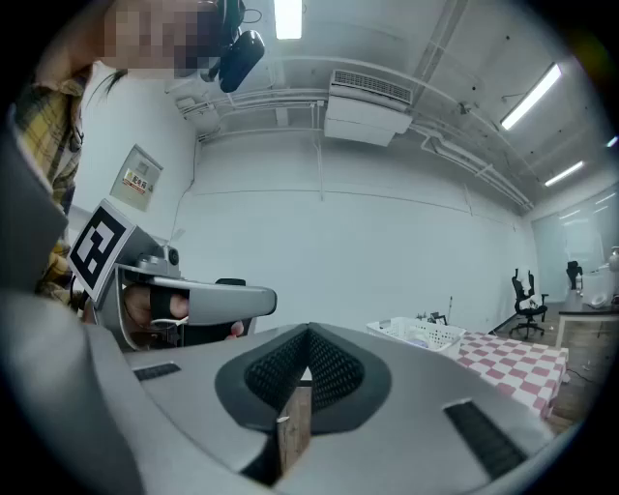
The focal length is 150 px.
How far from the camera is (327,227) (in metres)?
1.485

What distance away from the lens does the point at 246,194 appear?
1538 millimetres

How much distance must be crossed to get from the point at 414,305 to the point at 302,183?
1.861 metres

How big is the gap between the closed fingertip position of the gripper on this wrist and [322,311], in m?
1.349

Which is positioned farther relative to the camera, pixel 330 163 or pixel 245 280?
pixel 330 163

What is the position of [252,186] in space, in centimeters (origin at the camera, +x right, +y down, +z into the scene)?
(-64.3, -70.0, 155.9)

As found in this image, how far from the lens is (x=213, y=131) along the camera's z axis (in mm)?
1474

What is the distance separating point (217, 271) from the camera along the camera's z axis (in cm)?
136.9

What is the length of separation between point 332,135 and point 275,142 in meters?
0.763

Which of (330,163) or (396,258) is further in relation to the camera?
(330,163)

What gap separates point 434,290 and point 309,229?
1646 millimetres

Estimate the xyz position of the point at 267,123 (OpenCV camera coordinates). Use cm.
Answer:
(-56.7, -170.3, 162.1)

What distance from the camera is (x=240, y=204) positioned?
59.64 inches

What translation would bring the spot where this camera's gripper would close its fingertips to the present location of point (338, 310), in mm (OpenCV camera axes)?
(301, 569, 1220)

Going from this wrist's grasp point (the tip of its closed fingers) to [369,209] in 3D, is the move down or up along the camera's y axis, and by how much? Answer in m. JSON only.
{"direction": "up", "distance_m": 0.471}

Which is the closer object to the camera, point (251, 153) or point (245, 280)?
point (245, 280)

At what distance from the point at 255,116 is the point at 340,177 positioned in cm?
148.5

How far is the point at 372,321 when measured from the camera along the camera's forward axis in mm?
1311

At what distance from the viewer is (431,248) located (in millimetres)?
1469

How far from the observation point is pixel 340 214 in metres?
1.519

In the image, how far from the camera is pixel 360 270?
4.617 ft

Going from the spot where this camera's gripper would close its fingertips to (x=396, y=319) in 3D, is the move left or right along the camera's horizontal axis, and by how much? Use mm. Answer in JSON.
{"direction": "right", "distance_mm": 452}

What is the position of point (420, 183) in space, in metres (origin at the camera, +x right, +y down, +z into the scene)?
(1.558, -0.884, 1.650)

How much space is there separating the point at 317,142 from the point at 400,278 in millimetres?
1948

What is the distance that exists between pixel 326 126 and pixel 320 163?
0.444m
